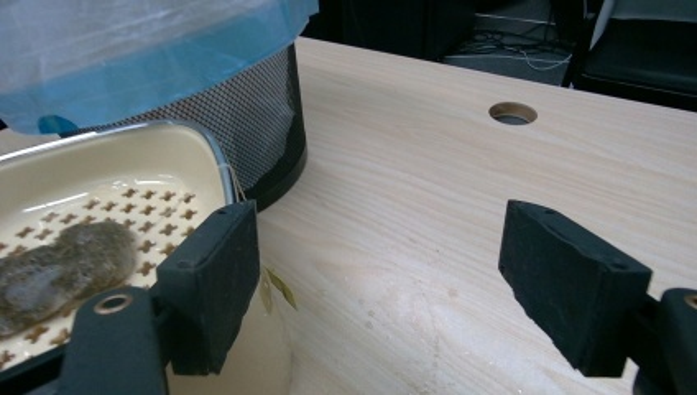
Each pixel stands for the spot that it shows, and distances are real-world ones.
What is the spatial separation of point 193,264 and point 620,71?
1117mm

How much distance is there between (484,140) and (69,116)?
335 millimetres

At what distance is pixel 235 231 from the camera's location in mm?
82

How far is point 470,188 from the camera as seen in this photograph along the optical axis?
1.025ft

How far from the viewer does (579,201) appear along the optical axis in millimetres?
290

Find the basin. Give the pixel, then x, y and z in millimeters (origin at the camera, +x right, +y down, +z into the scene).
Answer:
[124, 135], at (-113, -31, 179)

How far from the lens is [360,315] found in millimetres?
234

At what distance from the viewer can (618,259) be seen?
0.066 m

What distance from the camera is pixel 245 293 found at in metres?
0.088

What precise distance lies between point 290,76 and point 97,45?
173 millimetres

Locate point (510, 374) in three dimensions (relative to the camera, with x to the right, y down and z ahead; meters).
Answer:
(0.091, 0.099, 0.199)

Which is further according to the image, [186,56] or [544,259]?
[186,56]

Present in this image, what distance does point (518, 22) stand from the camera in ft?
6.856

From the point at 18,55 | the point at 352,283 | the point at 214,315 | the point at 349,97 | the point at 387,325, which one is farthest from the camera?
the point at 349,97

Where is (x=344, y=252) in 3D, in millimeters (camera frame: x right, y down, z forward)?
(-3, 42, 273)

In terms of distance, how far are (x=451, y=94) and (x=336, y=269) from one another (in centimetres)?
28.4

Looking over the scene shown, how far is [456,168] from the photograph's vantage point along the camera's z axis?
0.334 meters

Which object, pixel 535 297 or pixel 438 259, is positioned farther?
pixel 438 259
